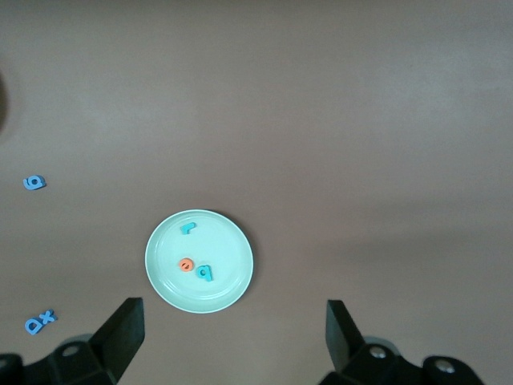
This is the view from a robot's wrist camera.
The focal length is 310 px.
width of the round mint-green plate:
8 in.
the round mint-green plate range from camera:
23 in.
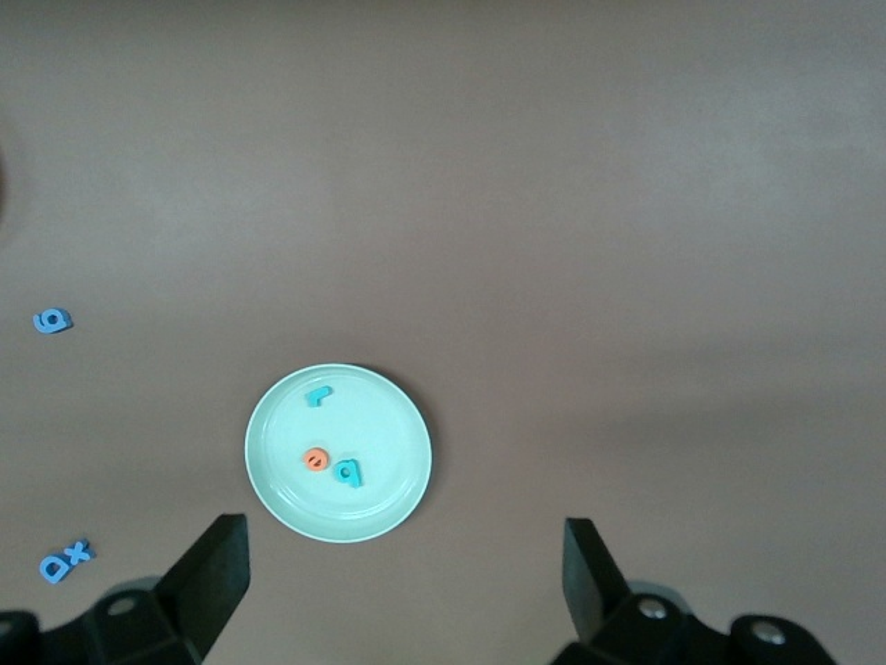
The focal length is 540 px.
the round mint-green plate range from camera:
23 in.
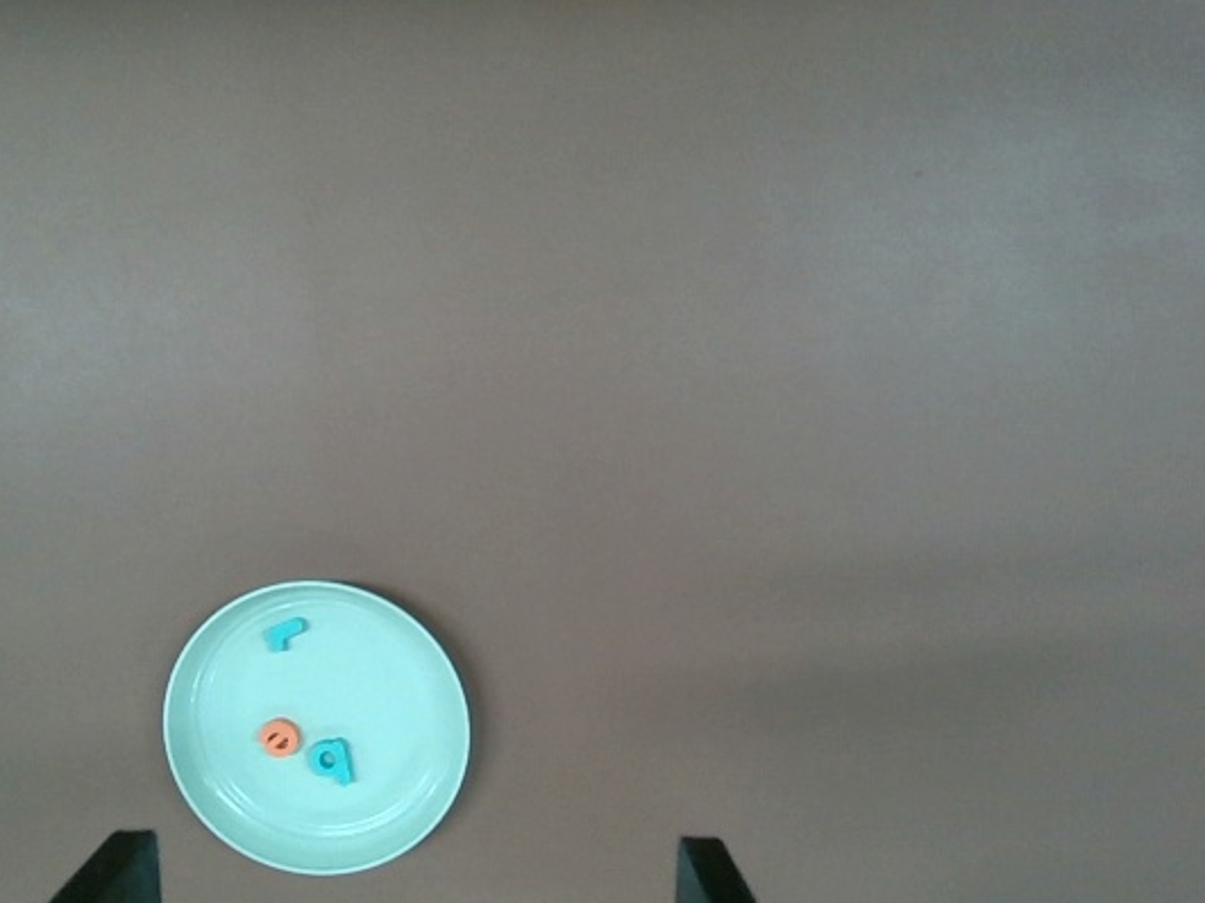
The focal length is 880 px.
the round mint-green plate range from camera:
23 in.
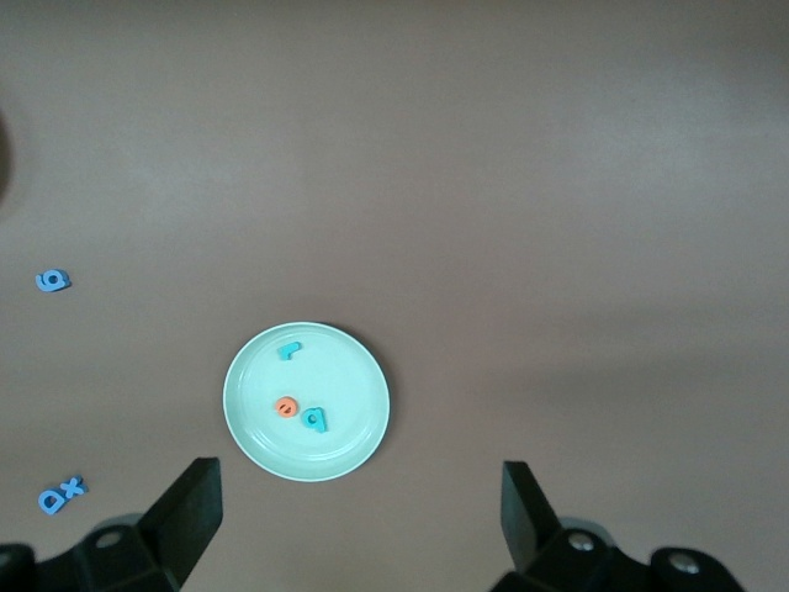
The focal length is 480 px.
the round mint-green plate range from camera:
23 in.
